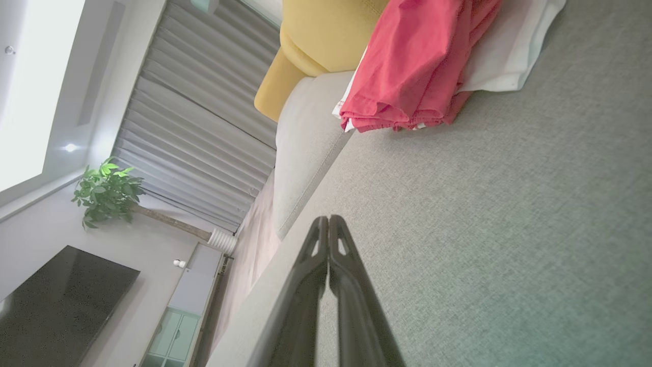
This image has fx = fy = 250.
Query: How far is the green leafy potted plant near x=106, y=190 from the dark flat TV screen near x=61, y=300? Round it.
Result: About 1.4 metres
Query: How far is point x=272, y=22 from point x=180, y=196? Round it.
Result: About 2.9 metres
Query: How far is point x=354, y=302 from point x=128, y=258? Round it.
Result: About 3.6 metres
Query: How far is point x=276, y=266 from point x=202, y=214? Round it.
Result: About 4.3 metres
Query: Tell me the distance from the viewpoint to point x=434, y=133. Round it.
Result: About 0.2 metres
